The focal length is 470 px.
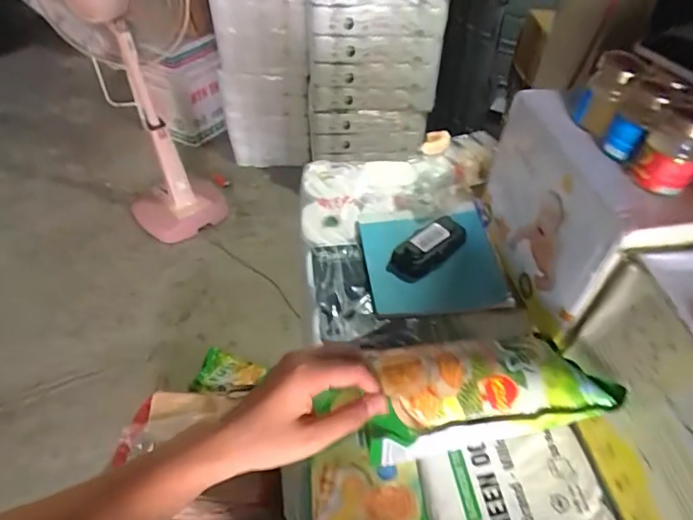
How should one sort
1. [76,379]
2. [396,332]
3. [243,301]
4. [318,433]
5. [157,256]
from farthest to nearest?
[157,256], [243,301], [76,379], [396,332], [318,433]

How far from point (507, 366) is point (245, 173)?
1984 millimetres

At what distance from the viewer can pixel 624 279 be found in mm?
396

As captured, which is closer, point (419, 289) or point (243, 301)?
point (419, 289)

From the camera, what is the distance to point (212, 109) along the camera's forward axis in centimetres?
227.3

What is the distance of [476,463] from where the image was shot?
45.8 centimetres

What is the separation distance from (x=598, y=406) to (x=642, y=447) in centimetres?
4.8

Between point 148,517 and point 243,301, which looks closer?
point 148,517

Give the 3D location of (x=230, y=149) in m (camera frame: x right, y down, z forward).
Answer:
(-0.531, -0.506, 2.301)

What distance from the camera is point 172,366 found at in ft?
5.304

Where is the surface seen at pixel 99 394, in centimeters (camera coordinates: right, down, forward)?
(-77.0, 42.7, 155.2)

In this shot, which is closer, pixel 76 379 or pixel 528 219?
pixel 528 219

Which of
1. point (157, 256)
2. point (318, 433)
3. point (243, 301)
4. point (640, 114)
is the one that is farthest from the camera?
point (157, 256)

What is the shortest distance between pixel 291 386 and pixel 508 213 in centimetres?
40.7

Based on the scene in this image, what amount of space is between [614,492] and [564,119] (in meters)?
0.393

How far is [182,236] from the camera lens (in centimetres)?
194.7

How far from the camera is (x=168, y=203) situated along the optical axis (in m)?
1.971

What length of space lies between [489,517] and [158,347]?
142.2 centimetres

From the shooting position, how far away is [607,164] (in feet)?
1.544

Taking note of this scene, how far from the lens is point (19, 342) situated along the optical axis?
1.586 m

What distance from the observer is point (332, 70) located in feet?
5.575

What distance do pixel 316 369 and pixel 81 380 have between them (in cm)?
150.8

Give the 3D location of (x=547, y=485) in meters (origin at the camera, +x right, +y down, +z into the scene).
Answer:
(0.199, 0.223, 0.438)
